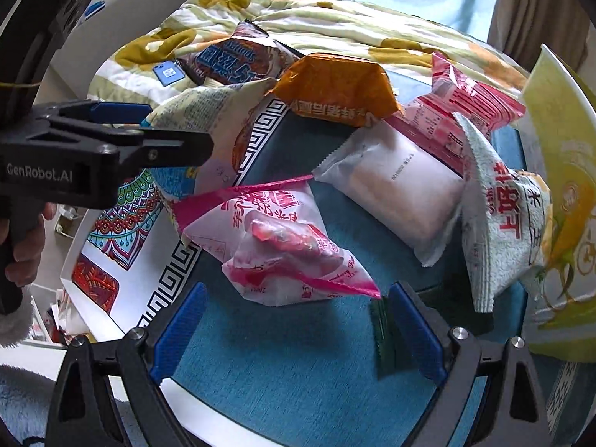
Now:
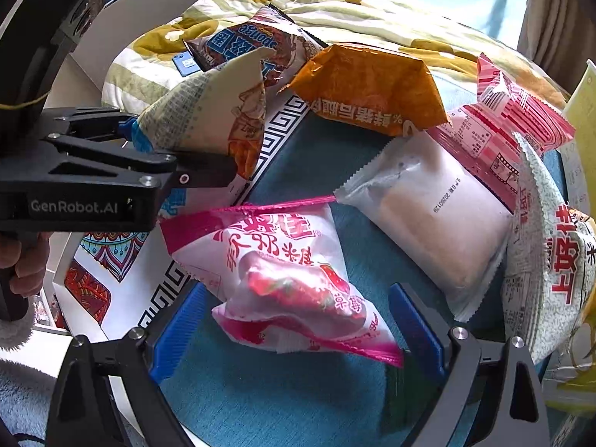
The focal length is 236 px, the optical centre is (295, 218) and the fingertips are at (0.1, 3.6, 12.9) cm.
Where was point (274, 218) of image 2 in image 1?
[266, 194]
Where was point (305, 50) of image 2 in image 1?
[281, 58]
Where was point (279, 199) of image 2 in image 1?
[268, 181]
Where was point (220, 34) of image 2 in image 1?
[208, 50]
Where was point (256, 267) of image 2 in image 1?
[257, 219]
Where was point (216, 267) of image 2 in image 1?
[223, 232]
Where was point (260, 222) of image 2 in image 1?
[255, 197]
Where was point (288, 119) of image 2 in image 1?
[270, 119]
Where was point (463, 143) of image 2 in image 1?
[419, 128]
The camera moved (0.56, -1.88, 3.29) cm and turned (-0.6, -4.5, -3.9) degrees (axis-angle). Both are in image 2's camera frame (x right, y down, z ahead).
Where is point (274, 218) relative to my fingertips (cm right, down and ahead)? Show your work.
Match in image 1: (266, 194)
Lens distortion: small
Corrected for the turn = (266, 194) rotated by (0.6, 4.5, 3.9) degrees = (286, 190)
Disparity in y = 190 − 218 = -28 px
Pixels from centre = 190 − 218 = -28 px
Depth = (focal length × move down − pixels from centre × move ahead) / disparity = (236 × (-1.88) − (-28) × 3.29) / (-28) = (-443.68 − (-92.12)) / (-28) = -351.56 / (-28) = 12.6 cm
Right of the camera = (x − centre x) × depth / focal length = (274 − 295) × 12.6 / 236 = -1.1 cm
Down from the camera = (y − centre y) × depth / focal length = (218 − 218) × 12.6 / 236 = 0.0 cm
Offset = (right, down, depth) − fingertips = (-1.1, 0.0, 12.6) − (0.1, 3.6, 12.9) = (-1.2, -3.6, -0.3) cm
Would closing now pinch that exact spot? no
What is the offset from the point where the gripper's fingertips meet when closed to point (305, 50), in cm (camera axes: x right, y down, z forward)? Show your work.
Match in image 1: (281, 58)
Lens distortion: too large to triangulate
Estimated depth ≈ 16.5 cm
Right of the camera ≈ 0.9 cm
Down from the camera ≈ -14.5 cm
Offset = (right, down, depth) − fingertips = (0.9, -14.5, 16.5) − (0.1, 3.6, 12.9) = (0.8, -18.1, 3.6) cm
Would closing now pinch that exact spot? no
